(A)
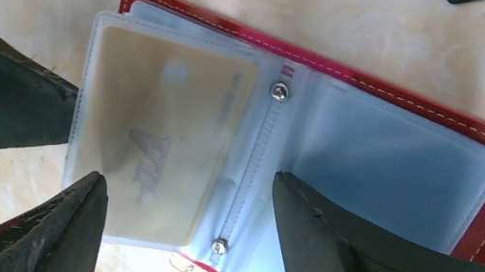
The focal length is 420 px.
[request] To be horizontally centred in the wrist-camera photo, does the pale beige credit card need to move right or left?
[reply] Right.
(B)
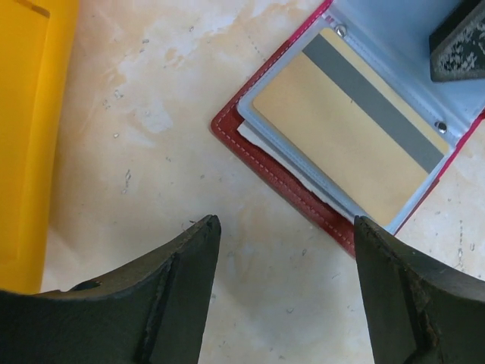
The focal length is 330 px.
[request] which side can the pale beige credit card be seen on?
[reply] Right.
